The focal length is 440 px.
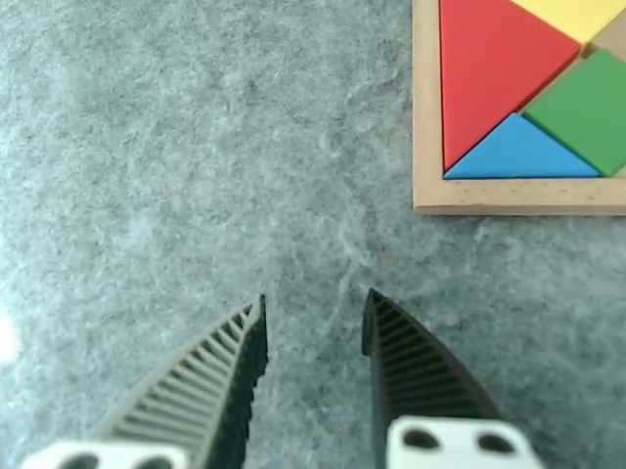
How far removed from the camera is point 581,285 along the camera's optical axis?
0.16 meters

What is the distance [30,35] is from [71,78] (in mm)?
37

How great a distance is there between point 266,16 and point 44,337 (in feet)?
0.56

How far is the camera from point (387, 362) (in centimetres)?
10.2

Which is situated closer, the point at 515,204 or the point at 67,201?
the point at 515,204

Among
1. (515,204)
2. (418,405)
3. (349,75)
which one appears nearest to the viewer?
(418,405)

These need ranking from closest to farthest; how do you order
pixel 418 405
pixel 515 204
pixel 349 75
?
pixel 418 405 < pixel 515 204 < pixel 349 75

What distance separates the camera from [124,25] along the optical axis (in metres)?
0.21

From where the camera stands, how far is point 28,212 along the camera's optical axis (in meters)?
0.20

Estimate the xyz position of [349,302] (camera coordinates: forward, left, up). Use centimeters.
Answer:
(17.3, -1.8, -2.9)

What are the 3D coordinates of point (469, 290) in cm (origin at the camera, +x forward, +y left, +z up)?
(16.7, -6.2, -2.3)

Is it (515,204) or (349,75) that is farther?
(349,75)

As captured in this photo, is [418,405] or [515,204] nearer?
[418,405]

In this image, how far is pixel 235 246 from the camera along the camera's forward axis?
18.4 centimetres

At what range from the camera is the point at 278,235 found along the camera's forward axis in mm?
182

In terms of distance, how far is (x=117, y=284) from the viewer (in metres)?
0.19

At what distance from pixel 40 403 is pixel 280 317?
0.341ft

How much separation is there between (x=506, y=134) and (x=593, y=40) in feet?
0.18

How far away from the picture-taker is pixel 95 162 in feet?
0.66

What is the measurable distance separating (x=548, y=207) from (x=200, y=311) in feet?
0.45

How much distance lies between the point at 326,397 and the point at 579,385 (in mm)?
89

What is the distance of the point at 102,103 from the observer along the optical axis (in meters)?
0.21

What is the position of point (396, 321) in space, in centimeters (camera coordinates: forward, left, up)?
(11.6, -2.4, -2.4)
